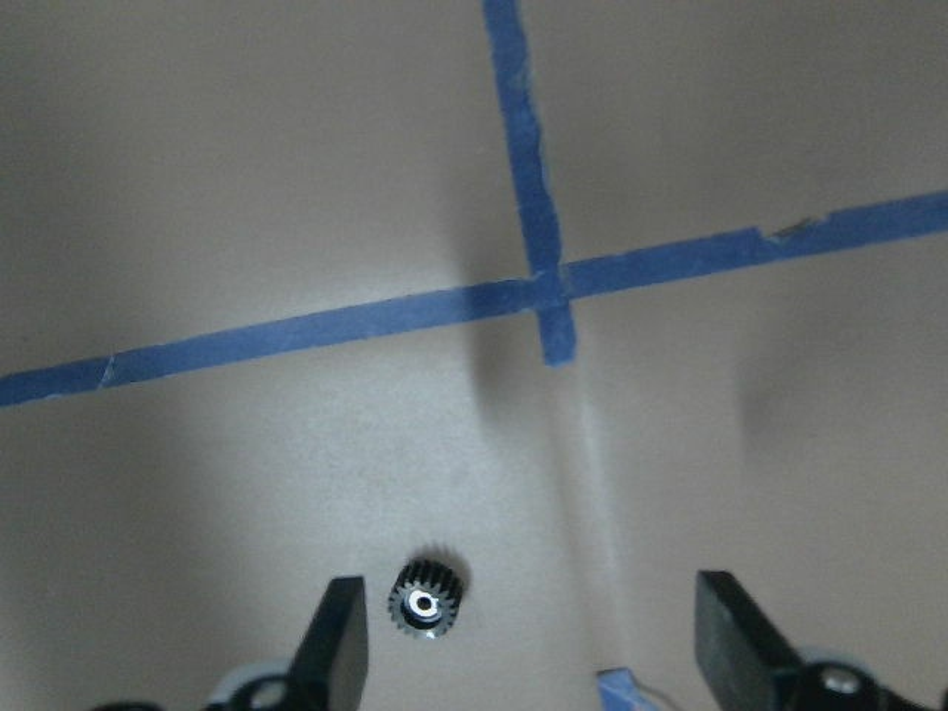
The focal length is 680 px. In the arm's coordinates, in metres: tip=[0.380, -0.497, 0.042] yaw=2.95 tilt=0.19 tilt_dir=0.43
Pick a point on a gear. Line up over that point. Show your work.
Gear: pixel (425, 591)
Spot straight below the gripper: (543, 518)
Offset right in the image ≈ -0.035 m
Offset up in the image ≈ -0.024 m
Image right, in the arm's axes = (cos(yaw), sin(yaw)) = (cos(2.95), sin(2.95)) = (-0.982, 0.190)
Image up, in the arm's axes = (-sin(yaw), cos(yaw)) = (-0.190, -0.982)
Move = offset right · image right + offset up · image up = -0.035 · (-0.982, 0.190) + (-0.024) · (-0.190, -0.982) = (0.039, 0.017) m
New position = tip + move = (0.380, -0.497) + (0.039, 0.017) = (0.419, -0.480) m
Length of the move = √(0.039² + 0.017²) = 0.043 m
Lined up to begin with (within 0.02 m)? 0.043 ≥ 0.02, so no
